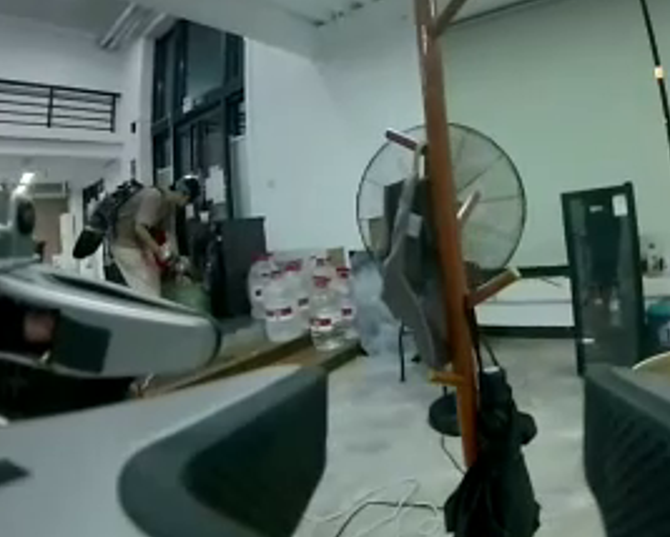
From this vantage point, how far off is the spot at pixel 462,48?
~265 centimetres
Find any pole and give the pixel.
442,194
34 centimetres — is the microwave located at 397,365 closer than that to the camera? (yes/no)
not visible
